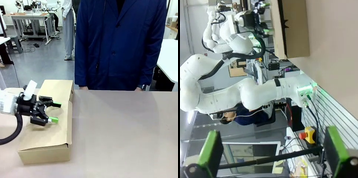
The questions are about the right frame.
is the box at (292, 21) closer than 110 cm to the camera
Yes.

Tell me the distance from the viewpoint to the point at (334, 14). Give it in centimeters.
44.4 cm.

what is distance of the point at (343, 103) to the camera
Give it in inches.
18.7 in.

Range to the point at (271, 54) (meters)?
2.681 m.

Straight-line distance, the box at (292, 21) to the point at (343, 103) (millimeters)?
337 mm.

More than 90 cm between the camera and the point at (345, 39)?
No.

